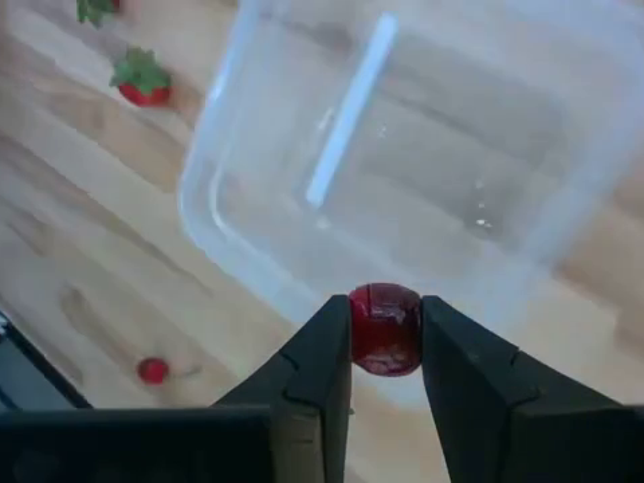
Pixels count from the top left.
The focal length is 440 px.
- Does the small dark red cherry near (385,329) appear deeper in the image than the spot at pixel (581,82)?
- No.
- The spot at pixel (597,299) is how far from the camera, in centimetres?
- Roughly 20.0cm.
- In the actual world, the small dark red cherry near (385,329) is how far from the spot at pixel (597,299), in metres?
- I get 0.154m.
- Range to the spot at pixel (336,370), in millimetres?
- I'd say 69mm.
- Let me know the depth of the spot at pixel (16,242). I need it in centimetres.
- Roughly 45.1cm from the viewpoint.
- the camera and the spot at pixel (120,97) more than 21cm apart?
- Yes.
